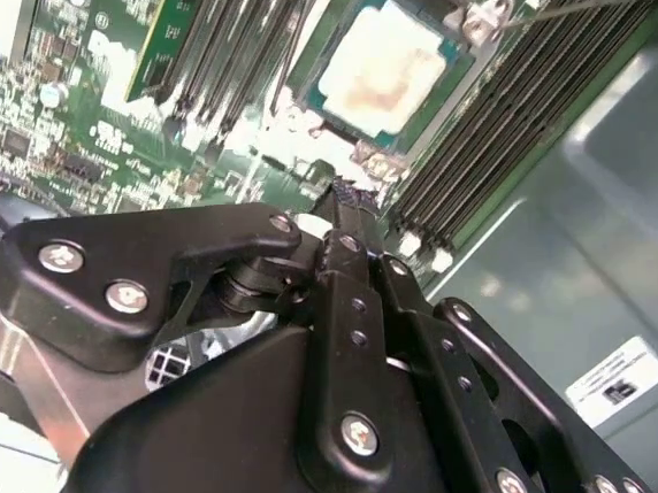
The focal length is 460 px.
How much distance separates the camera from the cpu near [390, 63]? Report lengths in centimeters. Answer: Close to 18.8 centimeters.
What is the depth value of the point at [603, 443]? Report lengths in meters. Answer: Estimated at 0.094 meters.
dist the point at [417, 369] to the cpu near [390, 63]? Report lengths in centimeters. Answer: About 13.9 centimeters apart.
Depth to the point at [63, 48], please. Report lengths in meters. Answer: 0.186 meters from the camera.
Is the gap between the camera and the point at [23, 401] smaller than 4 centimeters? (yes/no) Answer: No.
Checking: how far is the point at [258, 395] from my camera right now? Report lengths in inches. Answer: The camera is 2.7 inches from the point at [258, 395].
